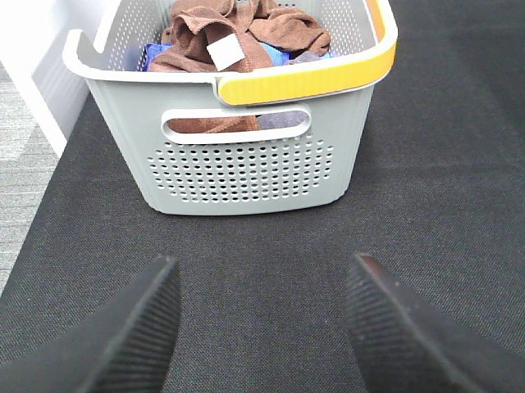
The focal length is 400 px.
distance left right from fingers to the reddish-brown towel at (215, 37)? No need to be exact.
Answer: left: 4 cm
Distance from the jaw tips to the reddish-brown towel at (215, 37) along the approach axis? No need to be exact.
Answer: 34 cm
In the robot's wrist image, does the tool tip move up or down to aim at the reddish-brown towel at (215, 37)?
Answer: up
